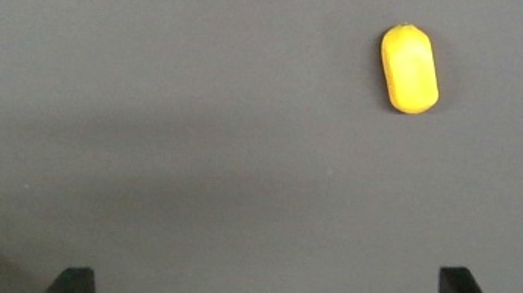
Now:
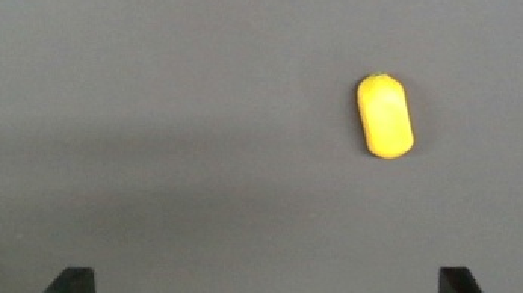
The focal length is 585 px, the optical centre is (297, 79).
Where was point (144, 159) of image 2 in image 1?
[156, 109]
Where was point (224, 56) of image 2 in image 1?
[243, 3]
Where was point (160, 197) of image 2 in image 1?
[173, 149]
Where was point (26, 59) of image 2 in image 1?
[35, 1]
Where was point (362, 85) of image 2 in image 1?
[387, 36]
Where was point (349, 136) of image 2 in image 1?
[372, 88]
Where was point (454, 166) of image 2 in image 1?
[478, 125]
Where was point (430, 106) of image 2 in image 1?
[455, 61]
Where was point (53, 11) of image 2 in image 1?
out of view
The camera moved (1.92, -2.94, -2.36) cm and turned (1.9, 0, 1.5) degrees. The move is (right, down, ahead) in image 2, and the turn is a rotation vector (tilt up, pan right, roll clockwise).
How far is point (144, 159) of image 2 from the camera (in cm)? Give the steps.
Same point in image 1: (156, 109)
Lens distortion: small
Corrected for the turn = (156, 109) rotated by (-1.9, 0, -1.5) degrees = (157, 132)
Disparity in y = 132 - 159 = -27 px
Pixels from centre = 132 - 79 = 53 px
Depth = (focal length * move down - pixels from centre * move ahead) / disparity = (585 * (-2.94) - 53 * (-2.36)) / (-27) = (-1719.9 - (-125.08)) / (-27) = -1594.82 / (-27) = 59.1 cm
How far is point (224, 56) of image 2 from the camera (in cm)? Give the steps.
Same point in image 1: (243, 3)
Lens distortion: small
Corrected for the turn = (243, 3) rotated by (-1.9, 0, -1.5) degrees = (241, 24)
Disparity in y = 24 - 56 = -32 px
Pixels from centre = 24 - 79 = -55 px
Depth = (focal length * move down - pixels from centre * move ahead) / disparity = (585 * (-2.94) - (-55) * (-2.36)) / (-32) = (-1719.9 - 129.8) / (-32) = -1849.7 / (-32) = 57.8 cm
